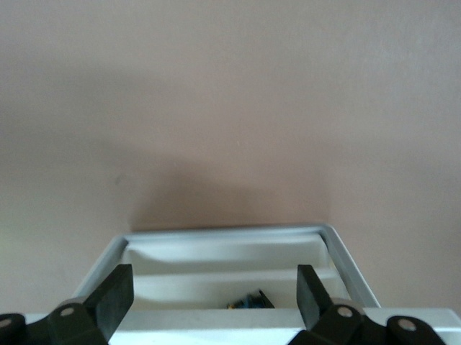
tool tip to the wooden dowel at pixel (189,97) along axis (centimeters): No wooden dowel in view
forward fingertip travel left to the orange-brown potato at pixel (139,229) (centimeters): Not in frame
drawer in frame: Yep
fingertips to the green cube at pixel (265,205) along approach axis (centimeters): Not found
